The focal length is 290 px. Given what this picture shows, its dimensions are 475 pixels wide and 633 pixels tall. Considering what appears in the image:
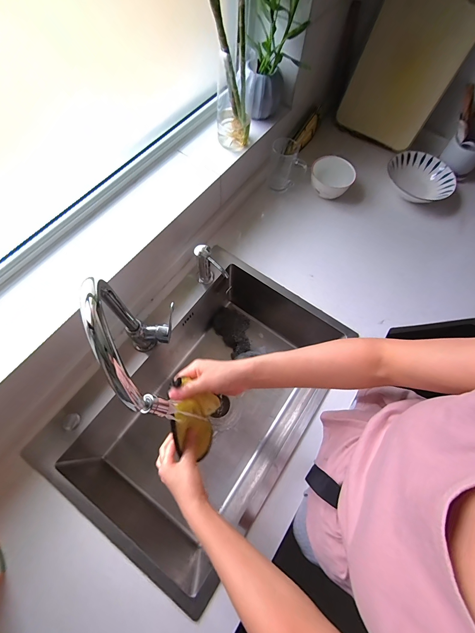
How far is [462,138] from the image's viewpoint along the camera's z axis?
795 millimetres

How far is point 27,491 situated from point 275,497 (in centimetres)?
48.6

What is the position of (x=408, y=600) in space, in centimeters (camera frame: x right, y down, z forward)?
(12.5, 20.9, 21.2)

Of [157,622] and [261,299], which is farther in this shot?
[261,299]

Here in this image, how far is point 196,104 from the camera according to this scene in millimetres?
723

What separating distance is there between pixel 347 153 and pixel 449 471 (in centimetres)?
102.7

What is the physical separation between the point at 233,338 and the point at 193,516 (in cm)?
49.2

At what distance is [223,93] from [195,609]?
1042 millimetres

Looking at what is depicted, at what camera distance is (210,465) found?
74.9cm

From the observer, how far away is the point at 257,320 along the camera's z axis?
3.000 ft

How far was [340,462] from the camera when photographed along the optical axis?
447 mm

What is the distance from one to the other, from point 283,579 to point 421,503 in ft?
0.845

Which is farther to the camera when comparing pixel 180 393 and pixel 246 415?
pixel 246 415

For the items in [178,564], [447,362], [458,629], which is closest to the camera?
[458,629]

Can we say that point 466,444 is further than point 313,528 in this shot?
No

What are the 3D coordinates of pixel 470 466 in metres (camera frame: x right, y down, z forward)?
(0.182, 0.117, 0.224)

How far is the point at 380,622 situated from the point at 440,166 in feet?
3.424

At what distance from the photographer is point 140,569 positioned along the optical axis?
51.4 centimetres

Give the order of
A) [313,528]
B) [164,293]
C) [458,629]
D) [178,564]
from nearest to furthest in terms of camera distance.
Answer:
1. [458,629]
2. [313,528]
3. [178,564]
4. [164,293]

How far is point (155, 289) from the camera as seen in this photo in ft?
2.402

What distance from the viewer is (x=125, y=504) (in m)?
0.636

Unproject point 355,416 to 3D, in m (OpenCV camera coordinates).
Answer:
(0.198, 0.168, 0.482)

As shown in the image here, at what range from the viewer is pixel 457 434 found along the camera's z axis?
244 millimetres
